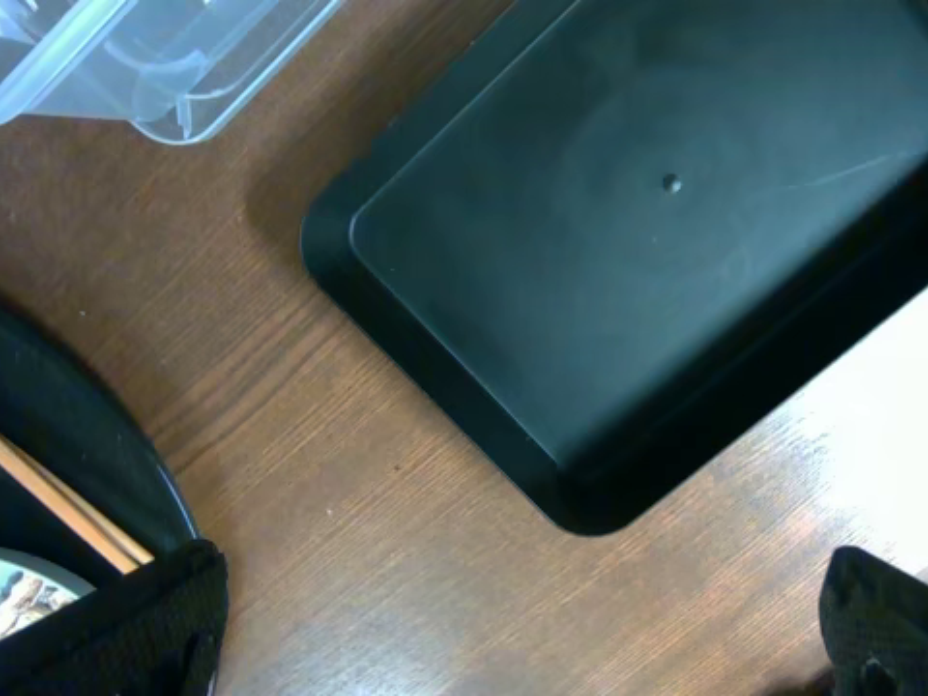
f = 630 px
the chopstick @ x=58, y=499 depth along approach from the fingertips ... 16.3 cm
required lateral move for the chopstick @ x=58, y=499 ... Left
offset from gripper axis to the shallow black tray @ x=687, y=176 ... Right by 7.1 cm, up by 2.5 cm
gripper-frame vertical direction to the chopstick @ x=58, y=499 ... Down
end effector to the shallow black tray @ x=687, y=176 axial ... 20.6 cm
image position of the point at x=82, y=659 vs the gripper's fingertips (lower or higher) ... Lower
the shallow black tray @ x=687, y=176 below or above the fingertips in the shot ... Above
